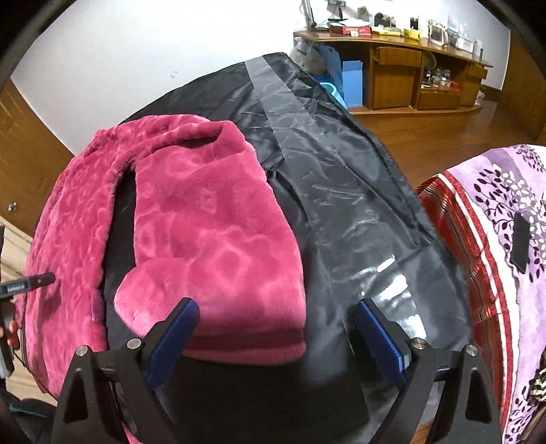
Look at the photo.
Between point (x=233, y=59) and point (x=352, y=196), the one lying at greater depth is point (x=233, y=59).
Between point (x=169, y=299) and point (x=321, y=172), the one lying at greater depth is point (x=321, y=172).
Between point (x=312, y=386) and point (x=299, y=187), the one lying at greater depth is point (x=299, y=187).
